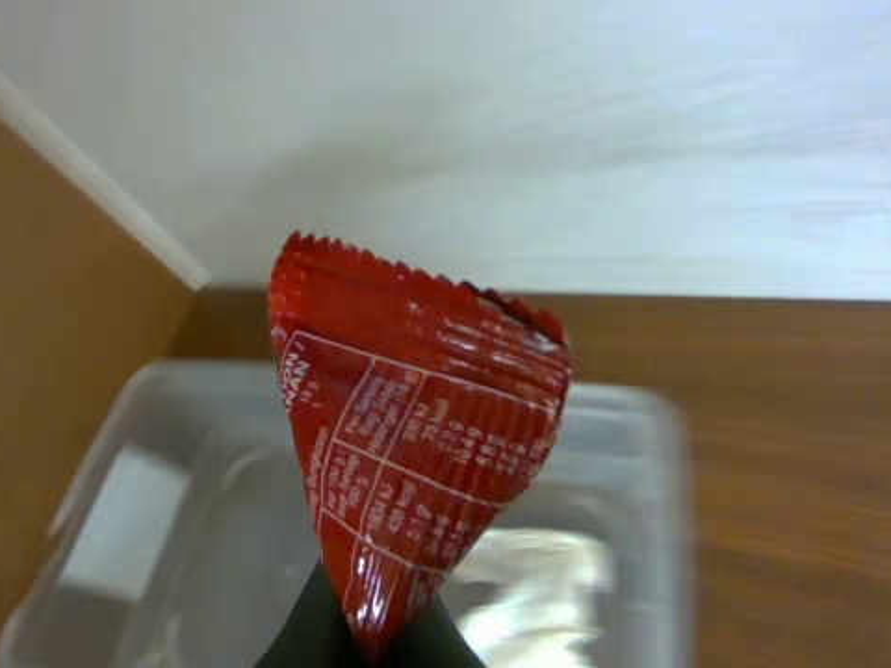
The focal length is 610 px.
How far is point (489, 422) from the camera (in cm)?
7.5
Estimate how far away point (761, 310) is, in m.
0.352
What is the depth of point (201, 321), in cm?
56.5
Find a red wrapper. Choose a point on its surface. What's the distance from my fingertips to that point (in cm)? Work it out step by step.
Where the fingertips would meet: at (371, 548), depth ≈ 9.5 cm
Red wrapper: at (422, 360), depth ≈ 7.7 cm
Forward = object depth - fingertip depth = 7.7 - 9.5 = -1.8 cm
Right of the fingertips ≈ 0.7 cm
Down from the fingertips ≈ -3.0 cm
Straight-line distance = √(forward² + right² + down²) = √((-1.8)² + 0.7² + (-3.0)²) = 3.6 cm
